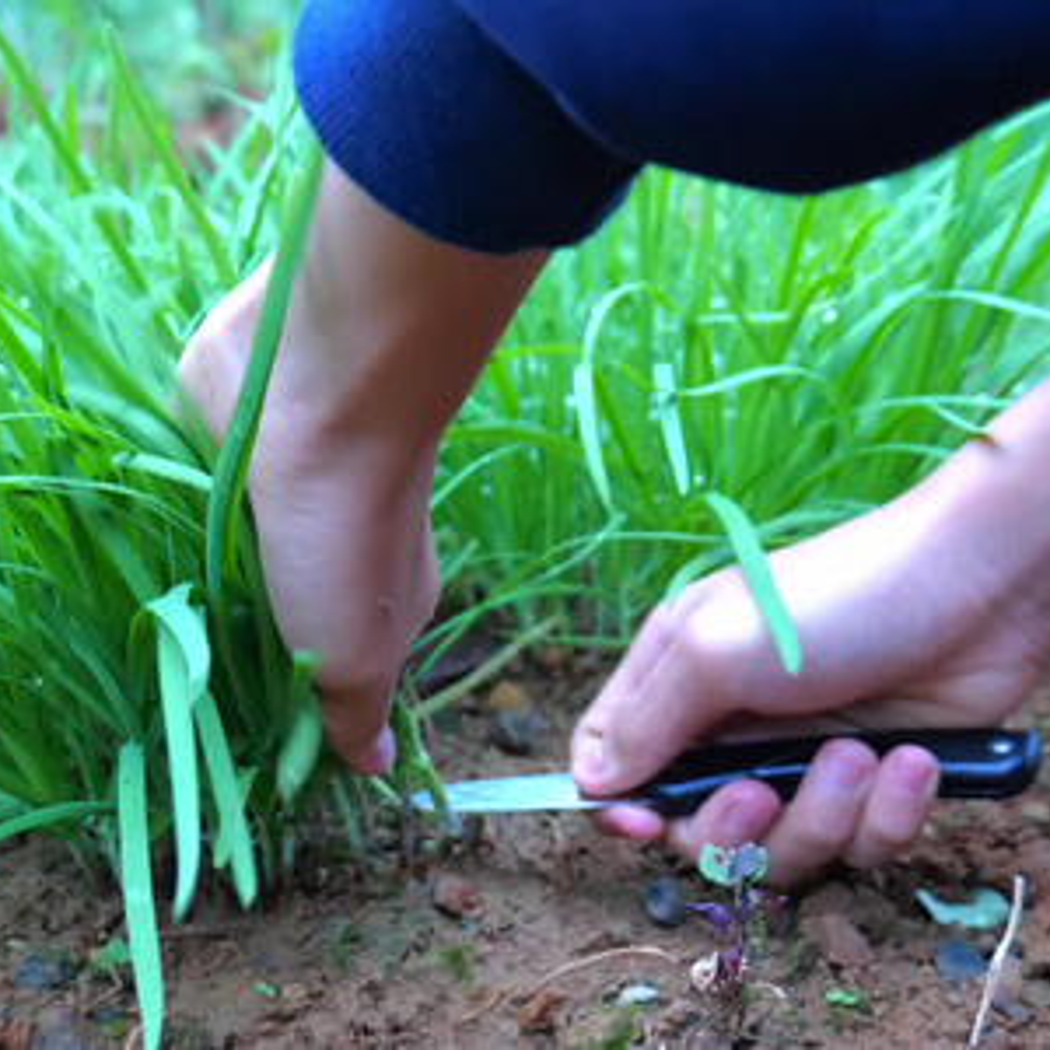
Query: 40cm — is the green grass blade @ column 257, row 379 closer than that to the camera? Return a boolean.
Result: False
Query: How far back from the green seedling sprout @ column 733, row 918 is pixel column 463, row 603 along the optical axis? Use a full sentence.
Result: Along the optical axis, pixel column 463, row 603 is offset behind the green seedling sprout @ column 733, row 918 by 13.6cm.
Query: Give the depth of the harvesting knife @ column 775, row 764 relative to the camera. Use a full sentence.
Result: From the look of it, the harvesting knife @ column 775, row 764 is 63.4cm from the camera.
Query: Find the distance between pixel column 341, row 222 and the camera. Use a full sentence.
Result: In camera coordinates, pixel column 341, row 222 has a depth of 49.8cm.
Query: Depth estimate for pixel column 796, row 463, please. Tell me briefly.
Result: Pixel column 796, row 463 sits 71.0cm from the camera.
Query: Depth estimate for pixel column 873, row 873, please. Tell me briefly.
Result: Pixel column 873, row 873 lies at roughly 64.2cm from the camera.
